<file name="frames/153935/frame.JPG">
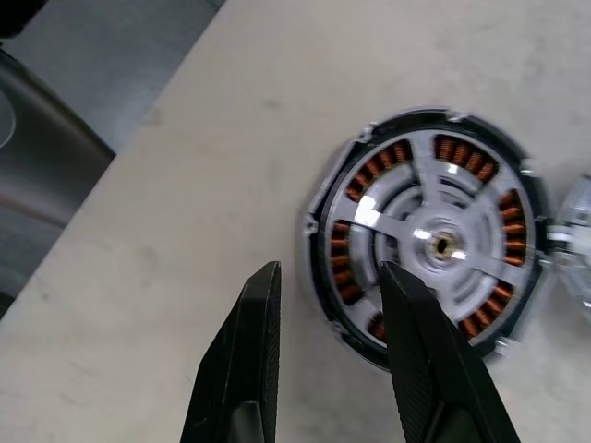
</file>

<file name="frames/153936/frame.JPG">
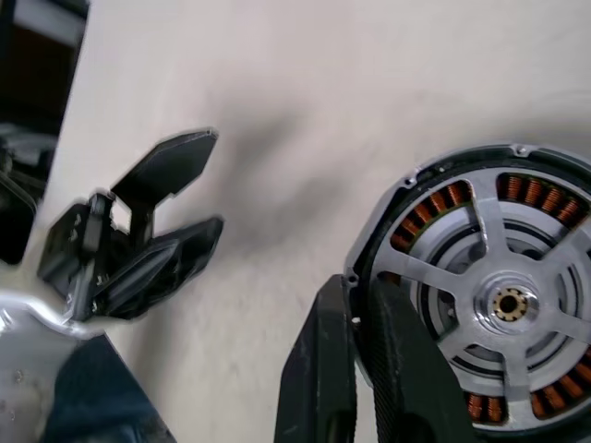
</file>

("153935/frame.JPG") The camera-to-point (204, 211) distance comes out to 0.121 m.
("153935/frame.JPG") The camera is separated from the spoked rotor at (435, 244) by 0.116 m.
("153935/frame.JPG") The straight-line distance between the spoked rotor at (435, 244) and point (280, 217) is 0.051 m.
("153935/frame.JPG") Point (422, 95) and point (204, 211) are 0.091 m apart.
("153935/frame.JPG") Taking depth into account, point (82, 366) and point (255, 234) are 0.068 m apart.
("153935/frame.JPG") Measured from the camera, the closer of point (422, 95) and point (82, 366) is point (82, 366).
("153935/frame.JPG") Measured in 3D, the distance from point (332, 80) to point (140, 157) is 0.072 m.
